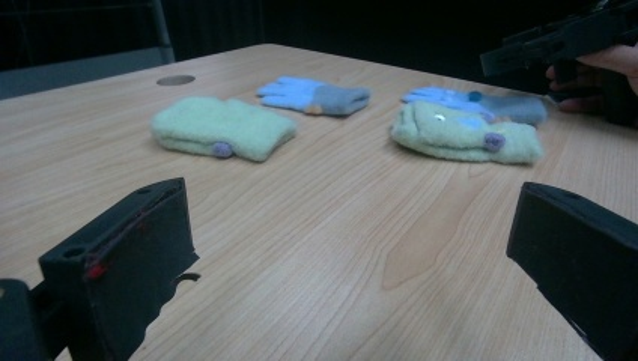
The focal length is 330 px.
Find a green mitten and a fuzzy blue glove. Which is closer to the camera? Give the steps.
Green mitten: at (218, 128), depth ≈ 26.9 cm
Fuzzy blue glove: at (524, 109), depth ≈ 31.4 cm
Compare the depths: 26.9 < 31.4
Answer: green mitten
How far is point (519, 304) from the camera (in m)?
0.152
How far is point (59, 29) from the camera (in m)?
1.336
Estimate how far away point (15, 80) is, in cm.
130.8
